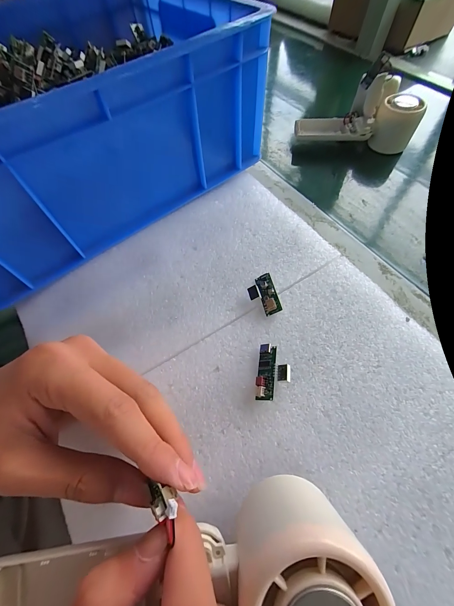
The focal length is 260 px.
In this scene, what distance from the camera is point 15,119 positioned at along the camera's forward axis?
15.2 cm

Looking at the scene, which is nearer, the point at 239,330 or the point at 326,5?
the point at 239,330

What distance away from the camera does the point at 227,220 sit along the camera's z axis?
0.884 ft

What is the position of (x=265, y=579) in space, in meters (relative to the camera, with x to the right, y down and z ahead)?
(0.014, 0.098, 0.091)

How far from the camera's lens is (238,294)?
224 millimetres

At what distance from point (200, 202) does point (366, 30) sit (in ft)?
1.94

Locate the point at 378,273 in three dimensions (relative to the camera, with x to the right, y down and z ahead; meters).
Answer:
(0.158, -0.031, 0.269)

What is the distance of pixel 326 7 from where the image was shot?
745mm

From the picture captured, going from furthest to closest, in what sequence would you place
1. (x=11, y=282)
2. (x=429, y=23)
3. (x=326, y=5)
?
(x=326, y=5)
(x=429, y=23)
(x=11, y=282)

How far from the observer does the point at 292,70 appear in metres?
1.10

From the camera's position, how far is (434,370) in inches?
7.32

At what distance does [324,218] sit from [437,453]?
0.801ft

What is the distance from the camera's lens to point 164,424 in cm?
12.8

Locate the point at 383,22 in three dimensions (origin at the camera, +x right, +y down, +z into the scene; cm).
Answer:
(30.1, -53.9, 49.6)

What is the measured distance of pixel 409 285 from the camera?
26.0 centimetres

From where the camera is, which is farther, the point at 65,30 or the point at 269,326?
the point at 65,30

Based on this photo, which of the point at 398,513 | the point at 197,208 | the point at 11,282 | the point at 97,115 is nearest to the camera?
the point at 398,513

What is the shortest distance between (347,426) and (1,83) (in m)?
0.37

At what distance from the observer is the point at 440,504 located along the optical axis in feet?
0.49

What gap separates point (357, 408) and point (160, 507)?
13.5cm

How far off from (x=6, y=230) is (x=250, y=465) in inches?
9.65

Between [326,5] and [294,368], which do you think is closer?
[294,368]

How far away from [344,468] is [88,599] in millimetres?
138
